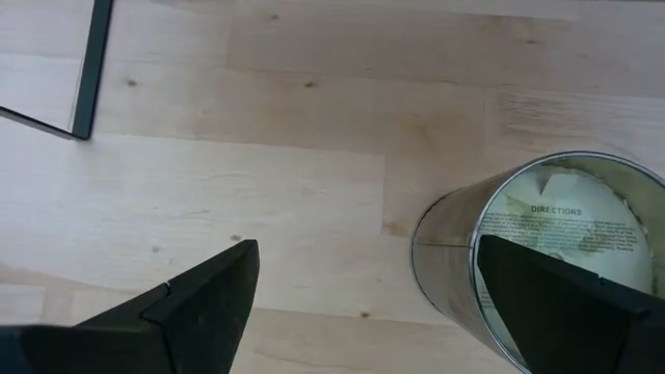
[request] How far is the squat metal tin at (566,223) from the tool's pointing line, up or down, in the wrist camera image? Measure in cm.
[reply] up 0.2
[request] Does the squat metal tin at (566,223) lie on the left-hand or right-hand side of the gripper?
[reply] right
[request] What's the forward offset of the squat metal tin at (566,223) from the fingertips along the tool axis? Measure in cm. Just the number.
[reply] 1.5
